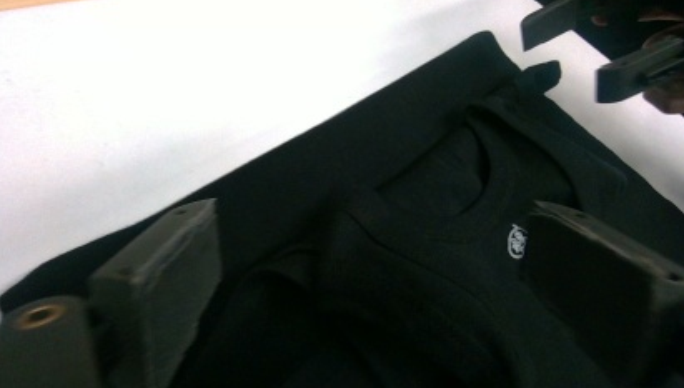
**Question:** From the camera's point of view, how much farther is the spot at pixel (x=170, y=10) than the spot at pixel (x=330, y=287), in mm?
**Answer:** 60 mm

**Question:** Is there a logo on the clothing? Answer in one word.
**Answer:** Yes

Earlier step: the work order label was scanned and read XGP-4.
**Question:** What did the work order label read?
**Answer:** The work order label read XGP-4.

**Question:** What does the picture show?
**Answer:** A black garment with a small white logo lies on a white surface, with gripper jaws in view at the bottom and another gripper at the top right.

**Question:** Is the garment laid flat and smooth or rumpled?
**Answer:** Rumpled

